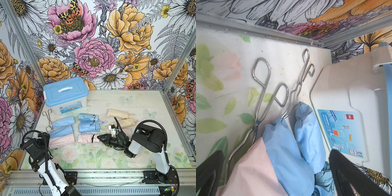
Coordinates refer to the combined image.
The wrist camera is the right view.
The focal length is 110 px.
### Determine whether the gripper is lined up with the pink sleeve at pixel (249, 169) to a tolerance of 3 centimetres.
no

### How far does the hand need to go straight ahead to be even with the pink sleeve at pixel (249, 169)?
13 millimetres

